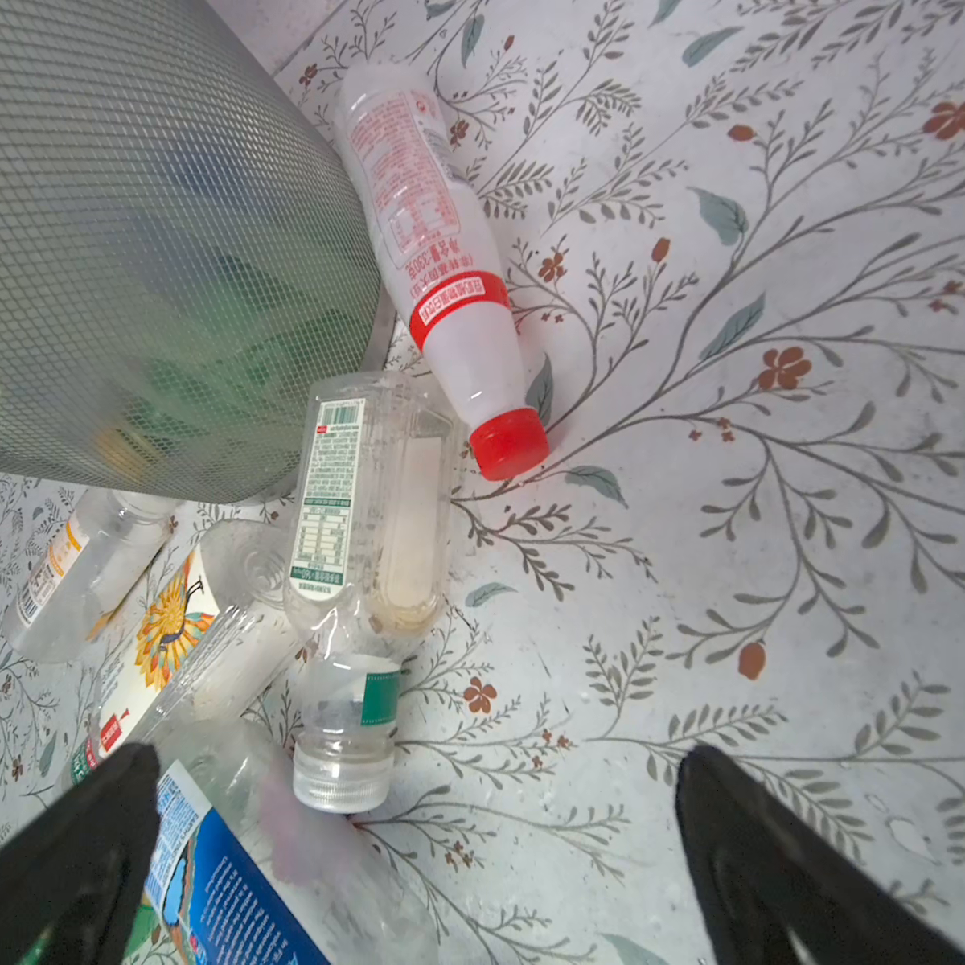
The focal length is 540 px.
> Gripper vs the blue label in the camera picture: move up or move down to point straight at it?
Down, in the camera frame.
> How far to the side of the end effector does the blue label lie?
I'd say 2.7 inches left.
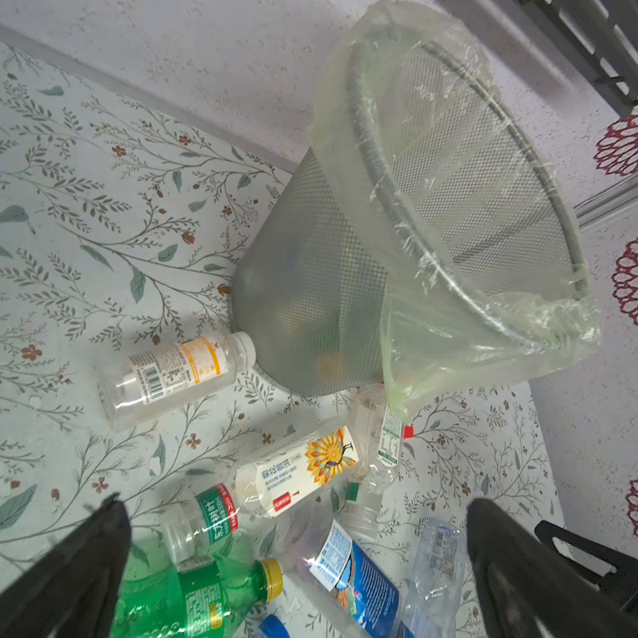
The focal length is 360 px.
> Gripper vs the green bottle at pixel <200, 596> in the camera picture: move up or move down to point straight at it?
Down, in the camera frame.
> How far to the side of the end effector does the barcode bottle at pixel <153, 382> lie?
I'd say 5.0 inches left.
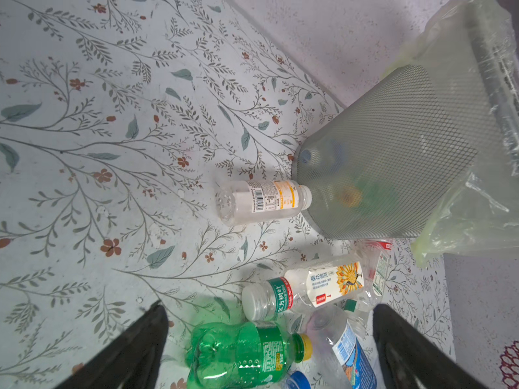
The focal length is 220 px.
> Gripper vs the green bottle at pixel <242, 355> in the camera picture: move up or move down to point straight at it?
Down, in the camera frame.
> How far to the side of the end effector does the green bottle at pixel <242, 355> lie?
I'd say 1.2 inches left.
